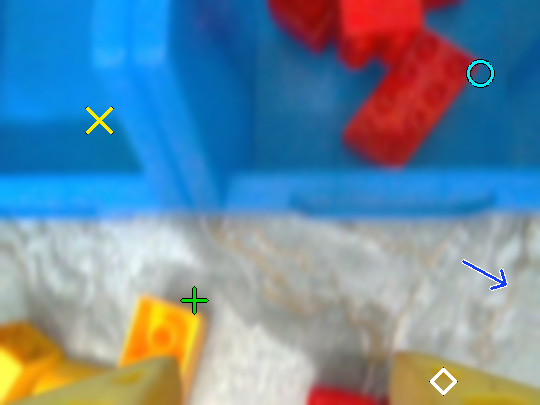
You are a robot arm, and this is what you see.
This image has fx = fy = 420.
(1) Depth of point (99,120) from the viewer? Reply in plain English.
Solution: Roughly 23.8 centimetres.
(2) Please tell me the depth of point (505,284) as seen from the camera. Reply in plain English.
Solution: 19.5 centimetres.
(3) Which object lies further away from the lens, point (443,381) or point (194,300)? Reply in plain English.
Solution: Point (194,300) lies farther out.
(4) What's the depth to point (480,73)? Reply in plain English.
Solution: Somewhere near 20.7 centimetres.
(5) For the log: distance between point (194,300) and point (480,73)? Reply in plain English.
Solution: Just about 18.4 centimetres.
